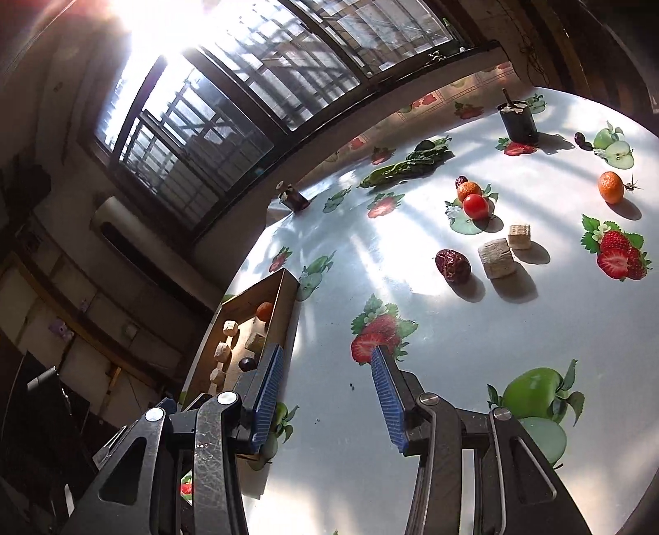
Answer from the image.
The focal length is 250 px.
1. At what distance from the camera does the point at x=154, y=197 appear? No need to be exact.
176 cm.
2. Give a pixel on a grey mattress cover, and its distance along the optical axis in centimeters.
Grey mattress cover not visible.
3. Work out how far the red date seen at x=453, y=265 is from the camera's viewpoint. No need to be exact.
21 cm.
